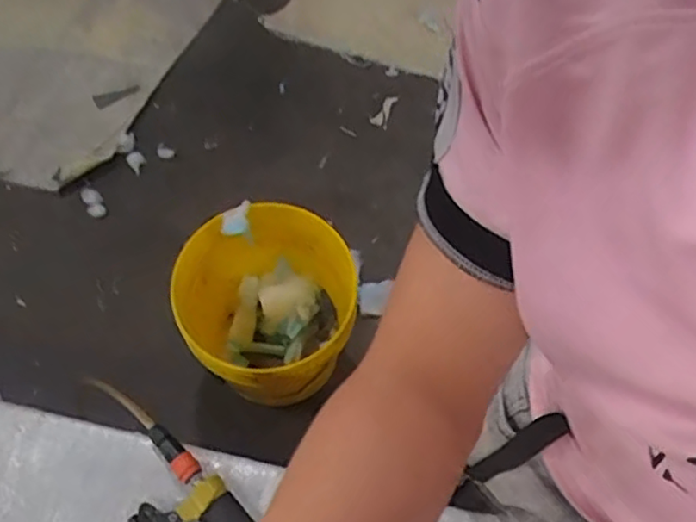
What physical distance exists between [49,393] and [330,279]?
645 millimetres

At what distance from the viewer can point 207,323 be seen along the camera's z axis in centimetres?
139.6

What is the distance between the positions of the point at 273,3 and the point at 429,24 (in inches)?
20.08

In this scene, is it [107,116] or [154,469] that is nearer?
[154,469]

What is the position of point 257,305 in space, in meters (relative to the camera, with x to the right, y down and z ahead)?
(-0.191, 0.094, 1.402)

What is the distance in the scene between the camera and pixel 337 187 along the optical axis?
1.651 metres

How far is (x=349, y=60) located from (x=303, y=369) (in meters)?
1.077

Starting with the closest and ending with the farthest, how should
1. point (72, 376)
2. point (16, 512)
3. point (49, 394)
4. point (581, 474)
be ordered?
point (581, 474) → point (16, 512) → point (49, 394) → point (72, 376)

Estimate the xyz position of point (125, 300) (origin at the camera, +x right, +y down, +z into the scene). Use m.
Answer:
(-0.530, 0.093, 1.575)

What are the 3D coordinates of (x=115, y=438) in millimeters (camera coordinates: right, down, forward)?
(-276, 212, 787)

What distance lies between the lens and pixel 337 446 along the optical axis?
33.9cm

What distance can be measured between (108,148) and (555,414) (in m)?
1.466

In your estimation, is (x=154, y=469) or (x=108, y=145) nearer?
(x=154, y=469)

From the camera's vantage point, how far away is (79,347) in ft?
5.118

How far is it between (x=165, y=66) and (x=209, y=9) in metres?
0.273

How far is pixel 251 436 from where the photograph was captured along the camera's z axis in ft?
5.316

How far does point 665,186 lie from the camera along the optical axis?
21.8 centimetres

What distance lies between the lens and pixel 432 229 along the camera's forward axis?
32.3 centimetres

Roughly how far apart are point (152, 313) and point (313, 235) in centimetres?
58.4

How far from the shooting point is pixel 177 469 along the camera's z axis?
745 millimetres

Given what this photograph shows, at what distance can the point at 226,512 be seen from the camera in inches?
28.73

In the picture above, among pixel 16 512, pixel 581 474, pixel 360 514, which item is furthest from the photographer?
pixel 16 512

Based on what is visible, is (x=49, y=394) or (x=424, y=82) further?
(x=424, y=82)
